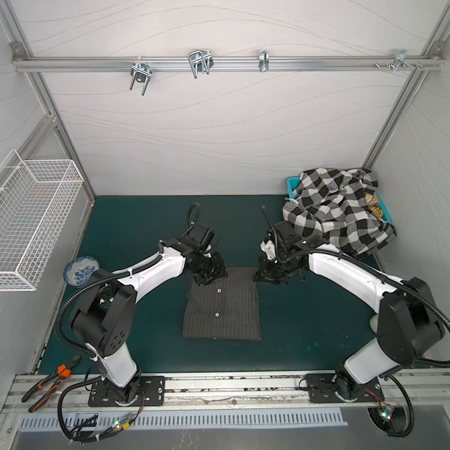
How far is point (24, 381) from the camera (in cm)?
77.8
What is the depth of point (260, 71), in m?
0.812
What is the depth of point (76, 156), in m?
1.093
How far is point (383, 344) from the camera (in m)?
0.494
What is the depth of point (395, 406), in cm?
72.4
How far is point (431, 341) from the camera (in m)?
0.463
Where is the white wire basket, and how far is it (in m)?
(4, 239), 0.695 m
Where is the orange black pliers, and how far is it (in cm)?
(64, 371), 76.8 cm
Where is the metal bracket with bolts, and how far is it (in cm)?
(399, 62), 79.2 cm
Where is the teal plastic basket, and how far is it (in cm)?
(292, 182), 116.9 cm
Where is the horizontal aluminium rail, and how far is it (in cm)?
(386, 62), 81.9 cm
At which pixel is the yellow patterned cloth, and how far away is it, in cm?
(372, 200), 108.0 cm
